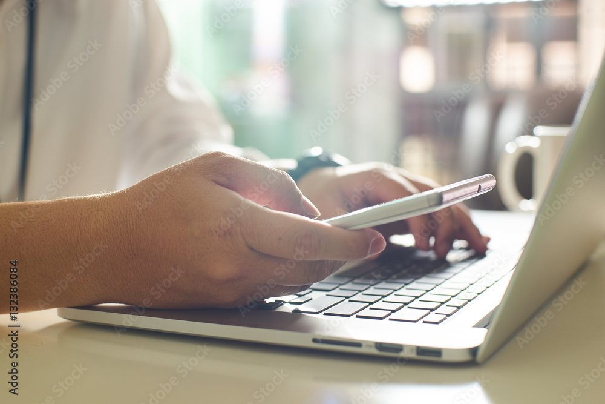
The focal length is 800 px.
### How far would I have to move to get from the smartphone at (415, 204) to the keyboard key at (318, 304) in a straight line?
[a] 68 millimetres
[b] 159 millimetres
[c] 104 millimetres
[c]

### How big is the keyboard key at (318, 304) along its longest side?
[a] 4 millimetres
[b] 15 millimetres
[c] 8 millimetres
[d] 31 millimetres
[d]

